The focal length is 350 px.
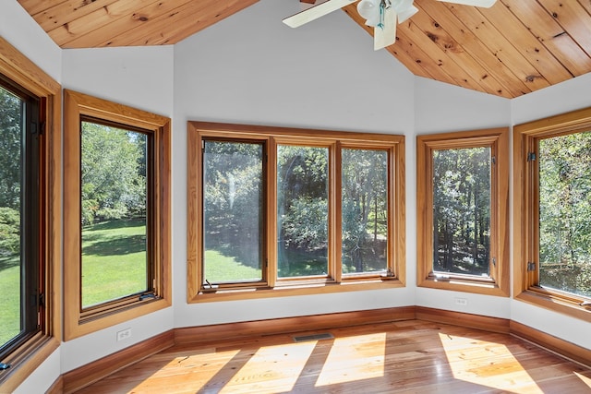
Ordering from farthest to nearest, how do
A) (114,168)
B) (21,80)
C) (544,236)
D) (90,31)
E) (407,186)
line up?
1. (407,186)
2. (544,236)
3. (114,168)
4. (90,31)
5. (21,80)

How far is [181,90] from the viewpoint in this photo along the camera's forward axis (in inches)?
122

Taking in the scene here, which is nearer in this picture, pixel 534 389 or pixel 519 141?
pixel 534 389

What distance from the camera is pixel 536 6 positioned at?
2395mm

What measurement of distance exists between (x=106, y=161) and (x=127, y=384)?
1631 mm

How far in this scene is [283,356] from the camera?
290 centimetres

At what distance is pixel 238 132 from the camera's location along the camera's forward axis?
324 centimetres

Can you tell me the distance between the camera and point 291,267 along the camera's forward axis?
11.7 feet

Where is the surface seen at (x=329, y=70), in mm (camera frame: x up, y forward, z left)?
(1291, 3564, -344)

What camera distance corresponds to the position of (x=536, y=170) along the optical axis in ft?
10.7

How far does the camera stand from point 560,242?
307 centimetres

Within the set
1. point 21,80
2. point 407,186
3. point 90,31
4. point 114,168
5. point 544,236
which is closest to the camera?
point 21,80

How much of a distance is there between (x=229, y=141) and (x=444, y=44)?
216cm

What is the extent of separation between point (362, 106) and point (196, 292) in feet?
8.12

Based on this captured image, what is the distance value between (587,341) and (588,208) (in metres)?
1.06

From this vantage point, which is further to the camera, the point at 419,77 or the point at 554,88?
the point at 419,77

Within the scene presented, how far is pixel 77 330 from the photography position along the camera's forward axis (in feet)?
7.86

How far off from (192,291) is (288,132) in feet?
5.66

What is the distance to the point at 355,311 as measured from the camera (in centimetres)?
363

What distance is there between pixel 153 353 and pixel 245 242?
1.21m

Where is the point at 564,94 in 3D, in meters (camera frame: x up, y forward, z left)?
(0.86, 2.92, -2.25)

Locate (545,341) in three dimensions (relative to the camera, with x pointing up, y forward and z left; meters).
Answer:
(-1.26, 3.03, -2.17)
